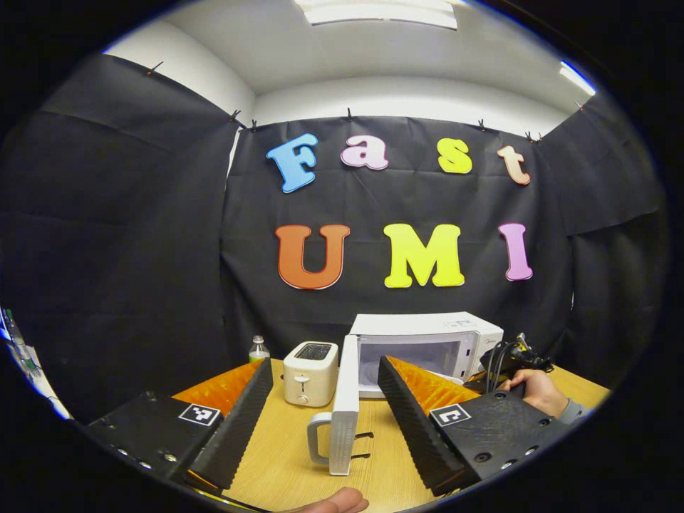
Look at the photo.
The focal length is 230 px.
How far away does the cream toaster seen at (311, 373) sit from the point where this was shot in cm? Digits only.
46.1
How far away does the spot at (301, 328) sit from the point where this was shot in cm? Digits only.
86.2
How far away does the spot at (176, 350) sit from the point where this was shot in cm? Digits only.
62.3
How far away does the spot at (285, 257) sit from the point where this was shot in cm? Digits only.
91.4
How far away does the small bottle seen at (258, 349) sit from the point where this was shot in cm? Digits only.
53.5
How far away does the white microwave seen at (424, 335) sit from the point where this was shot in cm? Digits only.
48.6
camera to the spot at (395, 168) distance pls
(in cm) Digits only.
95.8
